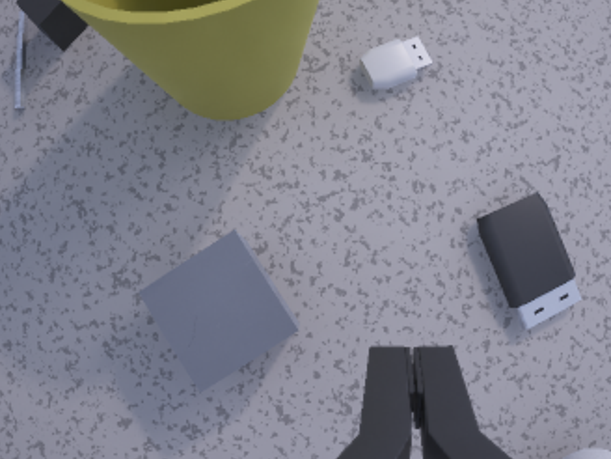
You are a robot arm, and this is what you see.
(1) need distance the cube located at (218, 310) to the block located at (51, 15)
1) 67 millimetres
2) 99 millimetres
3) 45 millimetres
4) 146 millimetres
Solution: 4)
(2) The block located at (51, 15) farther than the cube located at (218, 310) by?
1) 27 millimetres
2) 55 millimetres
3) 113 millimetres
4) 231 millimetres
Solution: 1)
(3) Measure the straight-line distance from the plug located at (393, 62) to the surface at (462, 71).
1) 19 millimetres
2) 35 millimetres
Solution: 2)
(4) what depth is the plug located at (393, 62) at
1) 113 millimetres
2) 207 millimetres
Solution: 2)
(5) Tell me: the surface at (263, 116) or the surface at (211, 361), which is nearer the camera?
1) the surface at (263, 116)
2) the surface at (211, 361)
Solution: 2)
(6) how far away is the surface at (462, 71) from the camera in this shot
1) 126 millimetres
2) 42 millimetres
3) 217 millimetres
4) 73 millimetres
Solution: 3)
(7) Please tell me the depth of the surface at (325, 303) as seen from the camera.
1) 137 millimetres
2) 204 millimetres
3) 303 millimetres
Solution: 2)
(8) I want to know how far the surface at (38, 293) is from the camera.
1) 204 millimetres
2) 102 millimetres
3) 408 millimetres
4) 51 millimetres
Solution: 1)
